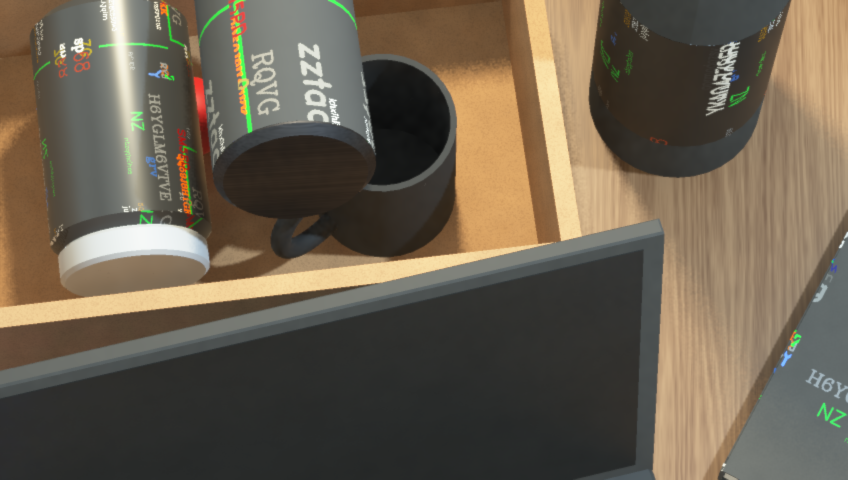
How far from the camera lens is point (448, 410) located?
3.936ft

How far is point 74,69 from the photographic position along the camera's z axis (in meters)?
1.27

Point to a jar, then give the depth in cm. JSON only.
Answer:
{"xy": [120, 146], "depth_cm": 125.7}

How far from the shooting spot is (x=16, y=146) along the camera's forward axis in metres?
1.37

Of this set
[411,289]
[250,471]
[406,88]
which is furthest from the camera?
[406,88]

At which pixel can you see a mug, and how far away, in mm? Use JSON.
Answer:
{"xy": [402, 154], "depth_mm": 1363}

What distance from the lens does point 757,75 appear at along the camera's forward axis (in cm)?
127.9

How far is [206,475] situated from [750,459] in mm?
272

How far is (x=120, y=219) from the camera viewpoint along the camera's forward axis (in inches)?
49.15

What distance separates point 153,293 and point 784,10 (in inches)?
12.40

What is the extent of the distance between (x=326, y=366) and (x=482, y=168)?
250mm

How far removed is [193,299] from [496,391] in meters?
0.14

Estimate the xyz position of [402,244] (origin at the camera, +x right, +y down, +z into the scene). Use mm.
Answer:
(-11, 2, 1333)

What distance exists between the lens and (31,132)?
1.37 m

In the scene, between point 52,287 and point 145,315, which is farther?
point 52,287

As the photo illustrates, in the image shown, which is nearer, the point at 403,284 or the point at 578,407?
the point at 403,284

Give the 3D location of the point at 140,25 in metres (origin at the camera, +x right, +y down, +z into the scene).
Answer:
(-0.135, -0.102, 1.280)

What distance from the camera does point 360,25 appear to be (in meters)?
1.39

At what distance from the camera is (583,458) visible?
1270 millimetres
